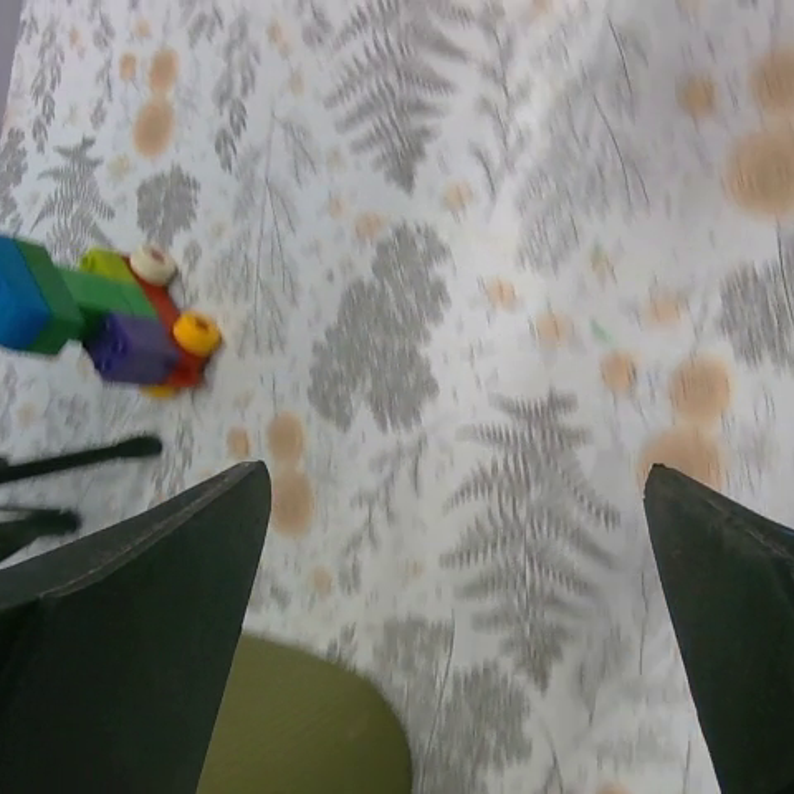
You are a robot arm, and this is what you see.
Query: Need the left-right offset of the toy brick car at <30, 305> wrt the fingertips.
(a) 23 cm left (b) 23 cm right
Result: a
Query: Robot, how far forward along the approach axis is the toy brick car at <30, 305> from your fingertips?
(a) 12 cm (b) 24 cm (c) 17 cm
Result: c
